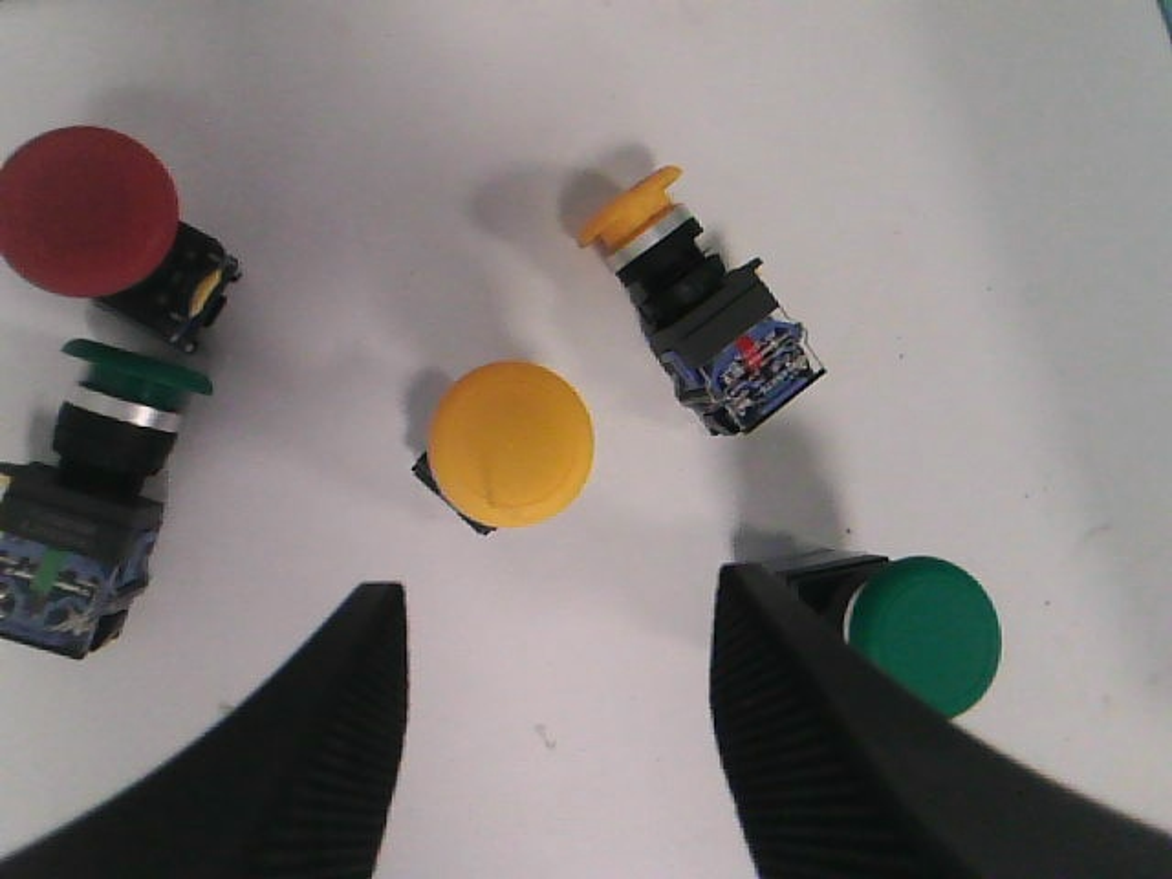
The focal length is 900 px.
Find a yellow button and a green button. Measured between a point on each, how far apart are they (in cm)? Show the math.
Yellow button: pixel (510, 444), depth ≈ 21.0 cm
Green button: pixel (925, 623), depth ≈ 23.1 cm
Difference in the image plane ≈ 11.5 cm
Depth difference = 23.1 − 21.0 = 2.1 cm
Distance = √(difference in the image plane² + depth difference²) = √(11.5² + 2.1²) = 11.7 cm
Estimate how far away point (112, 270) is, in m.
0.207
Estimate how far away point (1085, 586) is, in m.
0.321
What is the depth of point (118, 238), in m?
0.207
